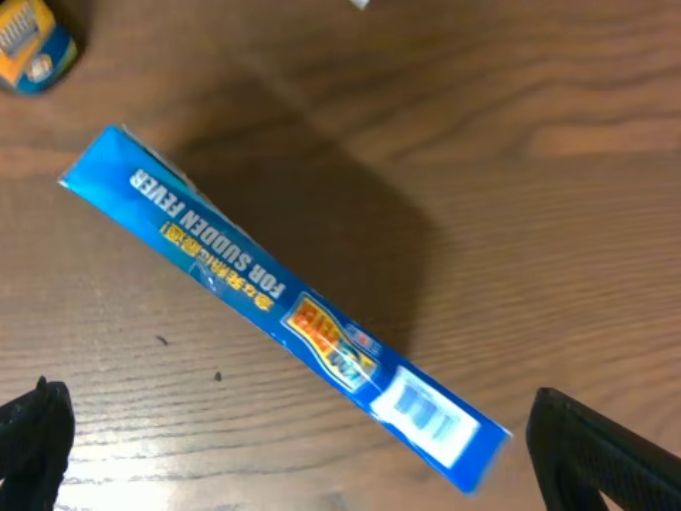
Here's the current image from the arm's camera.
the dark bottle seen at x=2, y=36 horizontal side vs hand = Left
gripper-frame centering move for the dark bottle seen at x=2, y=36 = Left 122 mm and up 75 mm
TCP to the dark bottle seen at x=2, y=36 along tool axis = 133 mm
